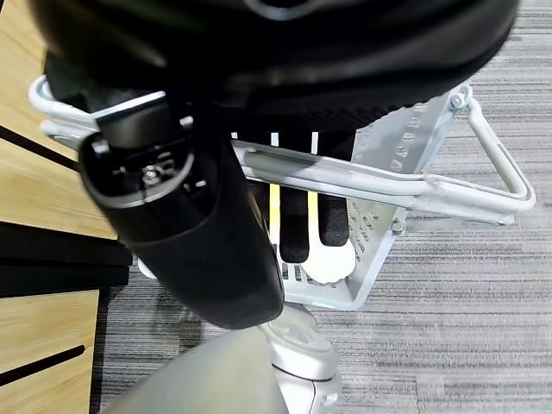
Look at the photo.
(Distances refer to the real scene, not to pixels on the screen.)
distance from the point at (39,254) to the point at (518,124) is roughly 1007 mm
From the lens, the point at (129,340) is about 586 mm away.
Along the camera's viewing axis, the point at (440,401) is 530 mm out.
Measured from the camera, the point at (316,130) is 84 mm away.
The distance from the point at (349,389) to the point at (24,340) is 574 mm.
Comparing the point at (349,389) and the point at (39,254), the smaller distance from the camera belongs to the point at (39,254).
